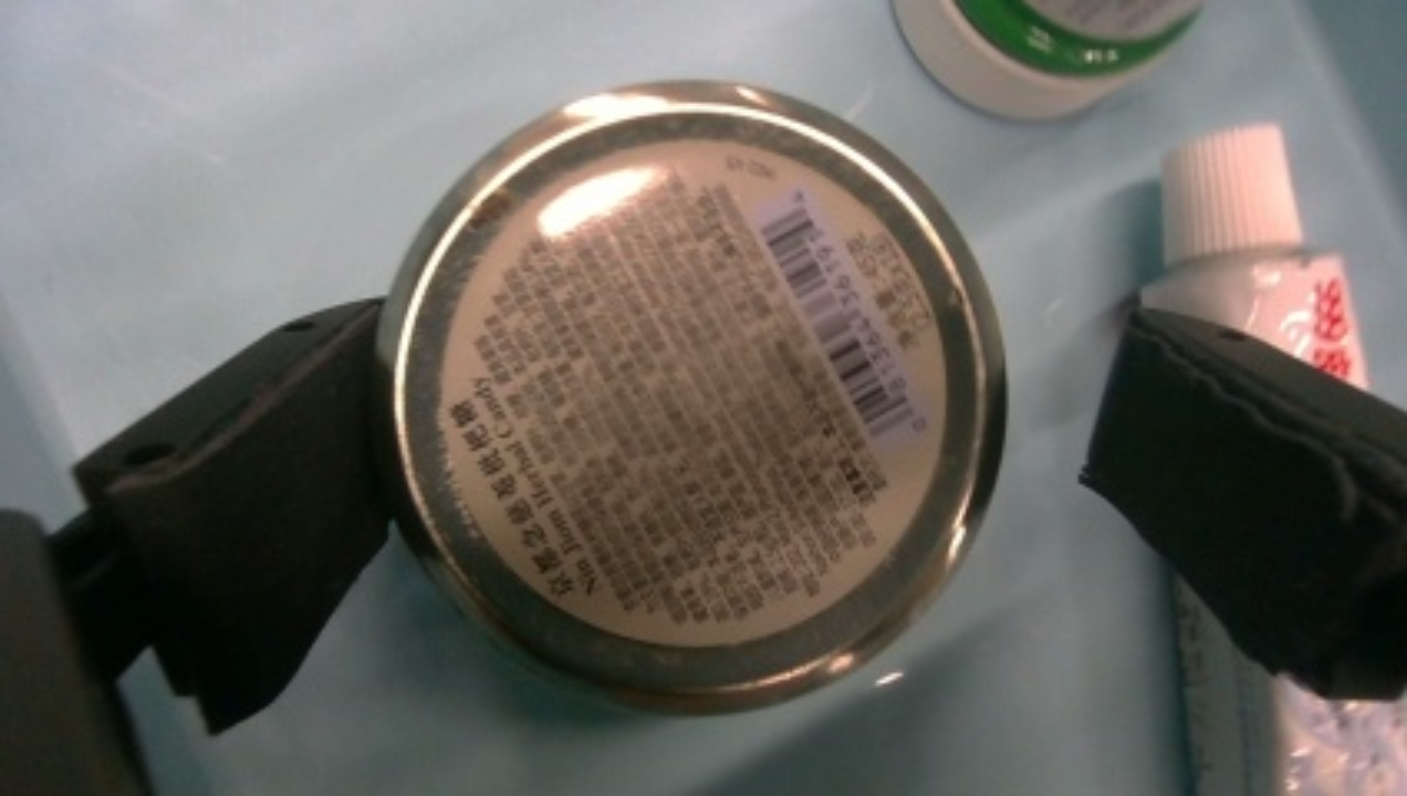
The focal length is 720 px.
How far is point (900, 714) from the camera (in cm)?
10.3
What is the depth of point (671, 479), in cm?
7.9
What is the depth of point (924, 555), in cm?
8.2
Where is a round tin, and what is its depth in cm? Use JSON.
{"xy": [691, 343], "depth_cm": 7.9}
